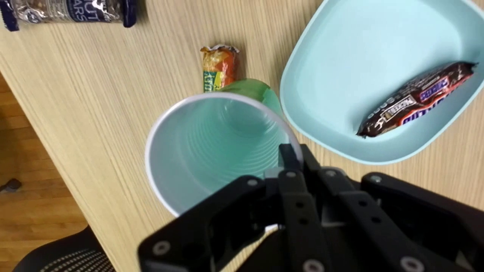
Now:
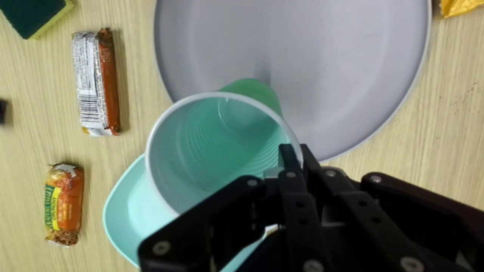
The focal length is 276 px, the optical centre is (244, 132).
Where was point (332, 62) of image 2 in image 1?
out of view
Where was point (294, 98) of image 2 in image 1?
out of view
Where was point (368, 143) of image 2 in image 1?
out of view
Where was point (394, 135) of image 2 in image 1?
out of view
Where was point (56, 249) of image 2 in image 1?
hidden
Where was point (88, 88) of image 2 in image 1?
out of view
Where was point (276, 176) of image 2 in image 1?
on the gripper
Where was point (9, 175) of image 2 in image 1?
[148, 83]
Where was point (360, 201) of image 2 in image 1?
on the gripper
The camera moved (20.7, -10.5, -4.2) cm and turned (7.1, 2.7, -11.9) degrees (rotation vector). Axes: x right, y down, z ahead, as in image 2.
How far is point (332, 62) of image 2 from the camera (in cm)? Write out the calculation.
Same point in image 1: out of view, so can't triangulate
Estimated depth ≈ 28.0 cm
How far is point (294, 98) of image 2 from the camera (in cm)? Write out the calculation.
Same point in image 1: out of view, so can't triangulate
Estimated depth ≈ 29.7 cm
